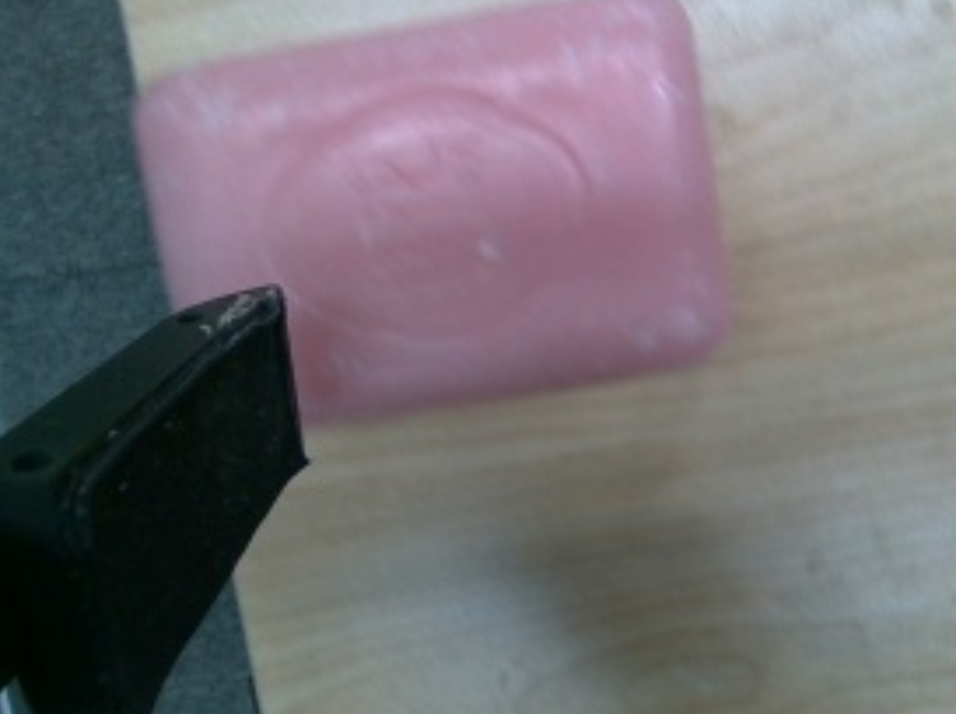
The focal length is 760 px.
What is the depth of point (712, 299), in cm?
10.9
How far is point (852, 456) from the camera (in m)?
0.133
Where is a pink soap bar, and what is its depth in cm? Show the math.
Location: (446, 173)
Endpoints: (404, 32), (469, 397)
Size in the image = sqrt((469 - 404)**2 + (397 - 32)**2) = 371 px
Physical size ~ 5.2 cm
Depth = focal length * physical size / size in the image = 760 * 5.2 / 371 = 10.7 cm
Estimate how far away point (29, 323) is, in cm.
83.2
